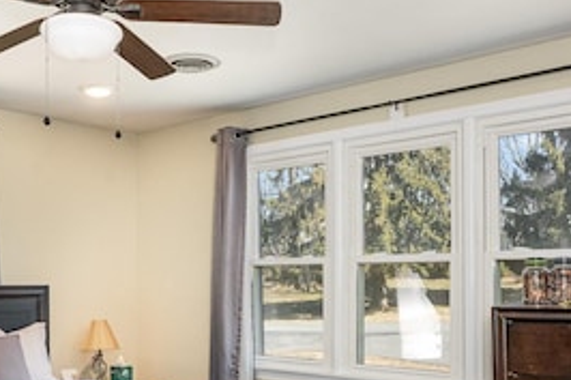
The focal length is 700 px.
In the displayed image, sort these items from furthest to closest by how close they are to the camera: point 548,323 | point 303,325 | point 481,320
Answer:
point 303,325 → point 481,320 → point 548,323

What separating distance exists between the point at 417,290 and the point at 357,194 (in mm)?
699

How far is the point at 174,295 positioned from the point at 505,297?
238 cm

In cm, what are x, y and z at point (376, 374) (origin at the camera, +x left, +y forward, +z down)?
(-53, 422, 111)

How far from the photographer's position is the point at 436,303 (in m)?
4.14

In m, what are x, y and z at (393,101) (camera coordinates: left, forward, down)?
(-0.60, 4.32, -0.49)

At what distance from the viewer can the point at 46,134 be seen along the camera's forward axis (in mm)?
4926

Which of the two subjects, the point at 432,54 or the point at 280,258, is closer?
the point at 432,54

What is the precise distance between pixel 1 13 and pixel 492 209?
8.78 feet

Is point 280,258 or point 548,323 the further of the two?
point 280,258

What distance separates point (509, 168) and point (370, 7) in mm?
1278

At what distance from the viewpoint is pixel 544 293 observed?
3.47m

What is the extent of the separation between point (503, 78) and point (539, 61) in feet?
0.59

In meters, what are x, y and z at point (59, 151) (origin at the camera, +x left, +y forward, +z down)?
(1.65, 5.00, -0.28)

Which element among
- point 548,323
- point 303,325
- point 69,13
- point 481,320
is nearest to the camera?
point 69,13

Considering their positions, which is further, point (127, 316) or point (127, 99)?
point (127, 316)

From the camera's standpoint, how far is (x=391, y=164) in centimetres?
438

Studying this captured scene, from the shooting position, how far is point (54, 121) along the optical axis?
4993mm

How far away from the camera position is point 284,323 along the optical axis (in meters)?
4.75

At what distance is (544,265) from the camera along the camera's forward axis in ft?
12.5

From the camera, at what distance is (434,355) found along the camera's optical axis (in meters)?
4.09

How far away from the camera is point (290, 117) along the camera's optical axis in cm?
477

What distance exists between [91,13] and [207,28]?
1.18m
